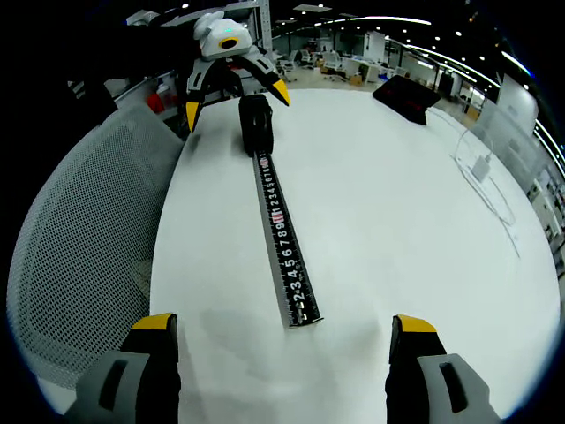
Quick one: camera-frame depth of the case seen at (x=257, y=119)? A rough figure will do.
24 cm
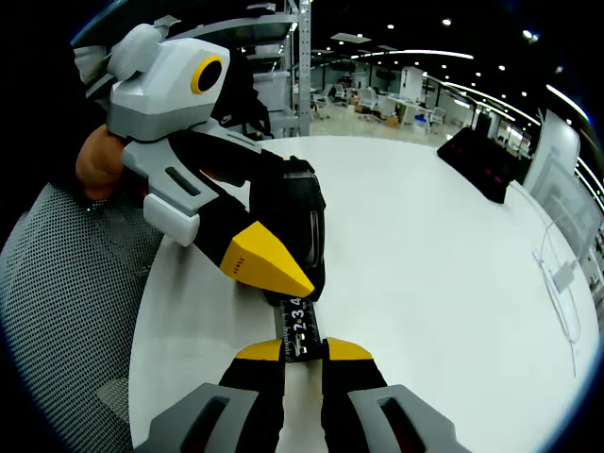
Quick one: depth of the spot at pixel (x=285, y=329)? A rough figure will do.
11 cm
